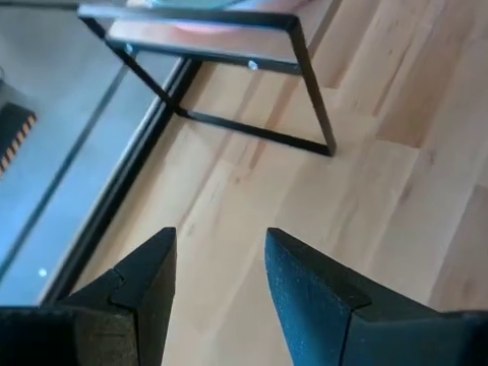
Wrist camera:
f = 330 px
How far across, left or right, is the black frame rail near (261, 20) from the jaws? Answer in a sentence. Centering the tool tip on the black frame rail near (261, 20) calls for a sideways translation of 1.0 inches to the right.
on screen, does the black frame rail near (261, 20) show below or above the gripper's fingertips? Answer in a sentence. The black frame rail near (261, 20) appears above the gripper's fingertips in the 2D image.
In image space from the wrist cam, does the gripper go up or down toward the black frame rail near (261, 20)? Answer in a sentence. Per the wrist feed, pointing the jaws at the black frame rail near (261, 20) needs a move up.
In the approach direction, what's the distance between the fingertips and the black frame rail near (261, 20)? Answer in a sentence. Along where the gripper points, the separation between its tips and the black frame rail near (261, 20) is 4.0 inches.
